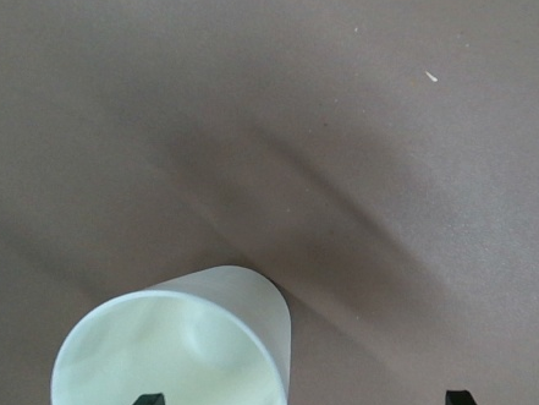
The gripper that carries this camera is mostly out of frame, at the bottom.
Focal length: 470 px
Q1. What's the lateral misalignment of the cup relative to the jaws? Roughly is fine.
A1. It's 2 inches left.

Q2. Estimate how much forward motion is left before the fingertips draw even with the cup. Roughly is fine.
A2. I'd say 3 inches.

